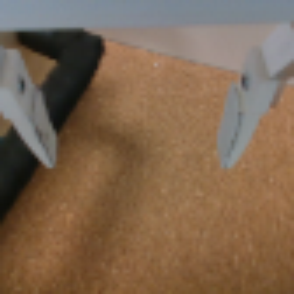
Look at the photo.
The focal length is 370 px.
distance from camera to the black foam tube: 296 mm
